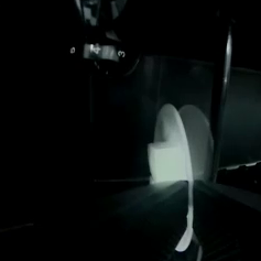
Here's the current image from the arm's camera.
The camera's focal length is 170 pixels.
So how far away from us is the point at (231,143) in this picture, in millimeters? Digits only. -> 387
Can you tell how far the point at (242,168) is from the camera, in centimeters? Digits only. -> 40.9
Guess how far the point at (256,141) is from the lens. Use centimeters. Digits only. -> 38.4
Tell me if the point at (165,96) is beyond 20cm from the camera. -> Yes.
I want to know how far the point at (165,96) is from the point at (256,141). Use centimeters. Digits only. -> 30.3
